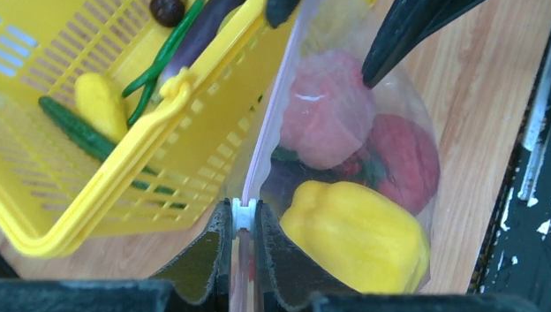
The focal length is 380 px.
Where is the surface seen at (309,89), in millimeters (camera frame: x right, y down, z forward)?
(19, -38, 224)

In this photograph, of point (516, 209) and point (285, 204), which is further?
point (516, 209)

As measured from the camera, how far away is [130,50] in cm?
54.6

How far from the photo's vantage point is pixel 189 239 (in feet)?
1.52

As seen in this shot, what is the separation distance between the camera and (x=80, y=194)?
232mm

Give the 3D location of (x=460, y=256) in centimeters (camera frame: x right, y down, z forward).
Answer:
(18.9, 10.4, 40.1)

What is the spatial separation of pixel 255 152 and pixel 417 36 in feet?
0.25

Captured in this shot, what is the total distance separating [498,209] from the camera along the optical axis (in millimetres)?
408

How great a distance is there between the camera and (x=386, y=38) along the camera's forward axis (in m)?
0.14

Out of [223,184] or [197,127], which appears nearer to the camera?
[197,127]

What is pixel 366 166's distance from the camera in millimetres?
248

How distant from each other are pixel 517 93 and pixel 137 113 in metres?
0.46

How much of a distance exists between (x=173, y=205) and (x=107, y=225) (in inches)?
3.77

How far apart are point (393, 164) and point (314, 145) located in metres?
0.06

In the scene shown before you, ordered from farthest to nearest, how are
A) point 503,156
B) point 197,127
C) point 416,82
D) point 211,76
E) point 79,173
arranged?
point 416,82 > point 503,156 > point 79,173 > point 197,127 > point 211,76

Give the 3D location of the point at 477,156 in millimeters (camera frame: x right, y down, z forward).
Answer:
(216, 1, 425)

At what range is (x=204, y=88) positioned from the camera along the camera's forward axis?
10.07 inches

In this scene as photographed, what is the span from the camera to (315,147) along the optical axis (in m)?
0.23

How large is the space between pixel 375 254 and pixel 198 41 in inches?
14.76

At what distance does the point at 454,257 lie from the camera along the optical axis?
402 mm

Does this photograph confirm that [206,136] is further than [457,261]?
No

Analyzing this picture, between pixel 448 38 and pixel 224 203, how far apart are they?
1.399 feet

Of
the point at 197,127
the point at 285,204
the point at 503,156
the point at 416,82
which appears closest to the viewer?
the point at 285,204
